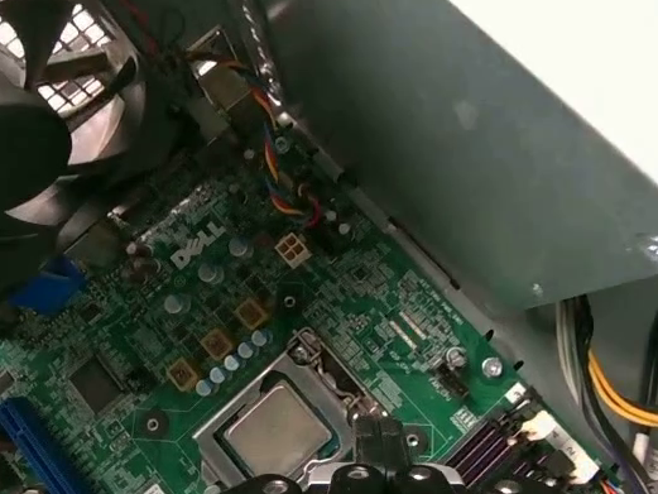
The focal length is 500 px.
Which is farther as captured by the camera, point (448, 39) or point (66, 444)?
point (66, 444)

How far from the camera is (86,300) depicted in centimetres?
22.2

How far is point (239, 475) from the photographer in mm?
198

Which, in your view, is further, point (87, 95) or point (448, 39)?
point (87, 95)

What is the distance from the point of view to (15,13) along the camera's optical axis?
0.110 meters

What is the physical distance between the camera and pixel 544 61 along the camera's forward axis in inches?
2.93

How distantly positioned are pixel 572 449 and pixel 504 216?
10.6 centimetres

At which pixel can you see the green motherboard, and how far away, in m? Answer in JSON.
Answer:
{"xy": [363, 315], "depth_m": 0.210}

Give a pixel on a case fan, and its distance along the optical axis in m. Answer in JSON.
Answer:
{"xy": [9, 149], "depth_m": 0.127}

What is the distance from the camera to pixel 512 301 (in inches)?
6.59

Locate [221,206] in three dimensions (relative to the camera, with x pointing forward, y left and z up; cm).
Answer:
(22.5, 4.8, 1.8)

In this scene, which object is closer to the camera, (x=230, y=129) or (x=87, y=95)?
(x=87, y=95)

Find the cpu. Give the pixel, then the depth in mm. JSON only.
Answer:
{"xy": [278, 426], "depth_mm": 197}

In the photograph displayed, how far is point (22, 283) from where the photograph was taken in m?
0.169

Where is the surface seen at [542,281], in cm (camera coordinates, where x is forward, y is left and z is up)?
(13.2, -5.8, -0.9)

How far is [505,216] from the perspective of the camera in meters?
0.122

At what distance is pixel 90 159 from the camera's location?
6.39 inches

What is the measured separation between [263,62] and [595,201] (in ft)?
0.512

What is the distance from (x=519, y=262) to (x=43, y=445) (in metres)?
0.194

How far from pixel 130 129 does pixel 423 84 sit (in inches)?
4.01
